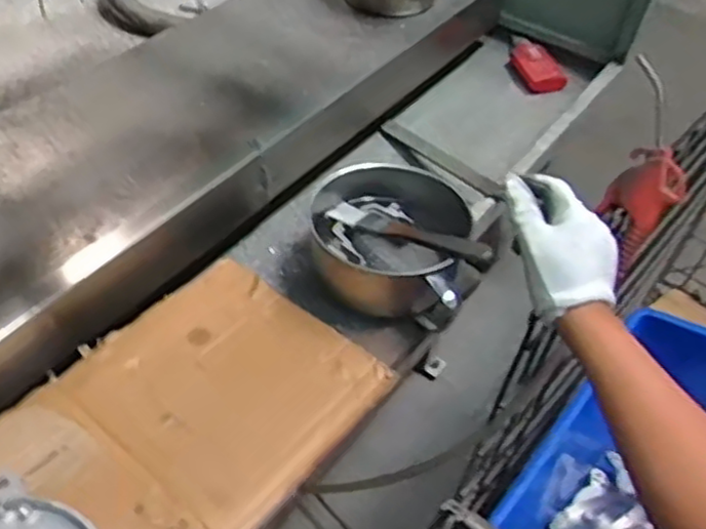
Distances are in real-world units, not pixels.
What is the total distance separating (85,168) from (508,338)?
1.061 m

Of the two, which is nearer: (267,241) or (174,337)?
(174,337)

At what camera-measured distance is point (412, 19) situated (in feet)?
3.185

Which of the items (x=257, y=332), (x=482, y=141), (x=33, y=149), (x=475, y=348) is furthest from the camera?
(x=475, y=348)

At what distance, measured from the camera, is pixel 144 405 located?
22.22 inches

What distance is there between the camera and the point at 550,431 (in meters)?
1.039

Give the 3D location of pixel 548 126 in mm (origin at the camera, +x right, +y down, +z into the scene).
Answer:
(257, -182, 953)

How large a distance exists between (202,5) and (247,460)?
2.822 feet

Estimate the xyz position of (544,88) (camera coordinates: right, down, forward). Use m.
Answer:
(0.286, -0.264, 1.084)

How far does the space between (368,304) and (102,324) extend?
0.237m

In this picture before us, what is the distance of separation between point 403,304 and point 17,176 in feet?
1.272

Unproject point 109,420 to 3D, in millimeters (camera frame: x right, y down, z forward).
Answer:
(-194, 125, 556)

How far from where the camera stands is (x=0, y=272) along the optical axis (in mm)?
578

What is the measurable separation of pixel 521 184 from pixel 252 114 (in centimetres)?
32.6

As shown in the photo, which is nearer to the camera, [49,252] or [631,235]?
[49,252]

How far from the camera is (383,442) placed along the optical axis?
4.966 ft

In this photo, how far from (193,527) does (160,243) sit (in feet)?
0.887

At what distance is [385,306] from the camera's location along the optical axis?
640 millimetres

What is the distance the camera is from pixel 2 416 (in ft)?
1.820

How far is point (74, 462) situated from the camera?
1.738 feet

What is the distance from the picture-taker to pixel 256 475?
535mm

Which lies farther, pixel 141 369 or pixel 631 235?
pixel 631 235

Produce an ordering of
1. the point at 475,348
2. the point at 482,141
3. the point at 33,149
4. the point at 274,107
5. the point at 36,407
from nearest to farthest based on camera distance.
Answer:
the point at 36,407 → the point at 33,149 → the point at 274,107 → the point at 482,141 → the point at 475,348
